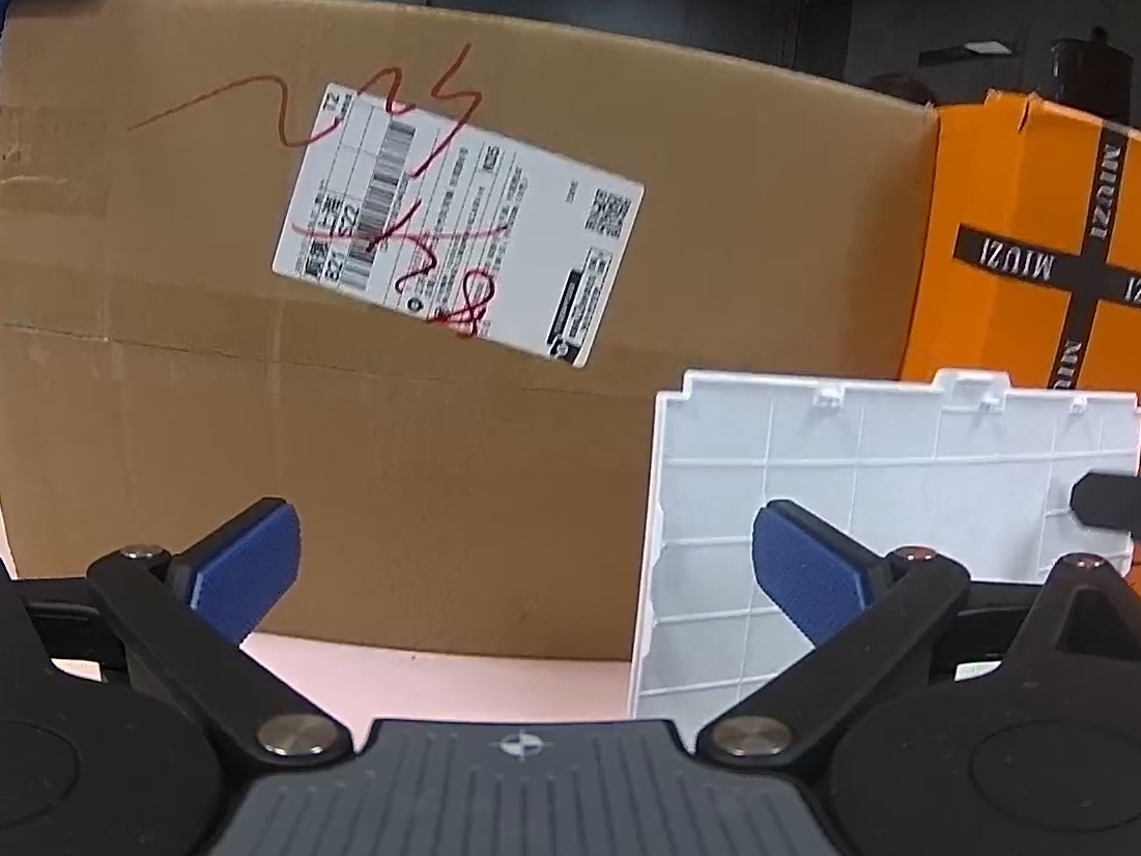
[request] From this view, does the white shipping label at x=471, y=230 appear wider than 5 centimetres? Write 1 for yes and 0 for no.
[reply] 1
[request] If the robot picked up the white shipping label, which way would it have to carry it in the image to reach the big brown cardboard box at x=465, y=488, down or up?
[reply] down
